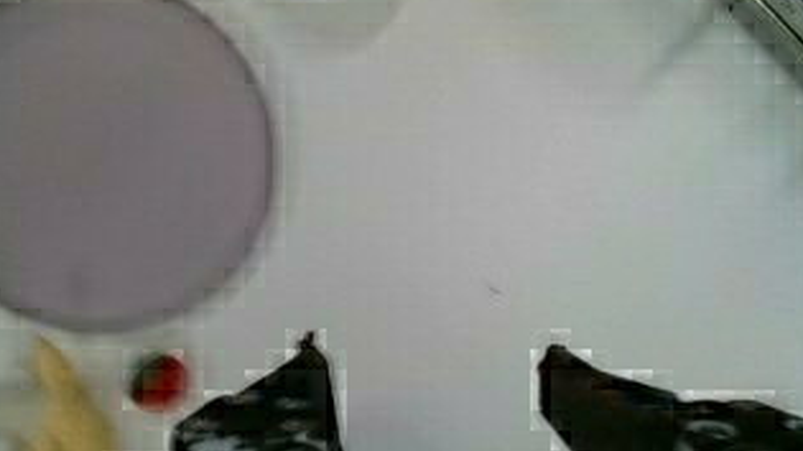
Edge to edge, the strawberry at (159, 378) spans 3.7 cm.
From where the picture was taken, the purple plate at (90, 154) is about 46.8 cm away.
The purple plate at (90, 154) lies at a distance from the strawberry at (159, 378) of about 15.7 cm.
